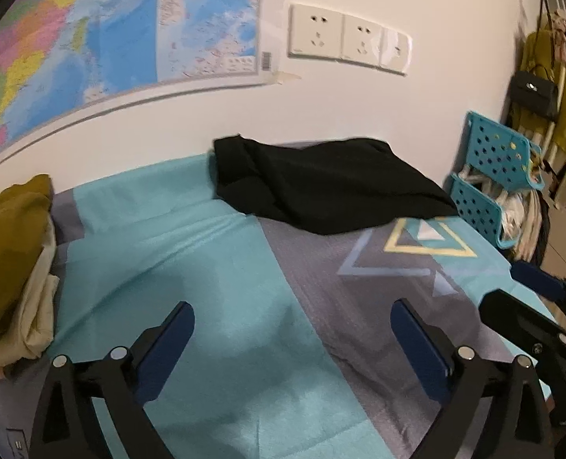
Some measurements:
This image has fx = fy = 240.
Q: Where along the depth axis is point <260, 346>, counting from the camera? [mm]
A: Point <260, 346> sits about 163 mm away.
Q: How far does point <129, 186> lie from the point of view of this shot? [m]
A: Estimated at 0.279 m.
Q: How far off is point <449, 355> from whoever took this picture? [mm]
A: About 59 mm from the camera.
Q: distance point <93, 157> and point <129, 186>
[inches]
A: About 2.9 in.
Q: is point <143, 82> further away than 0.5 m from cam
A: No
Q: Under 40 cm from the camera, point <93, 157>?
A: Yes
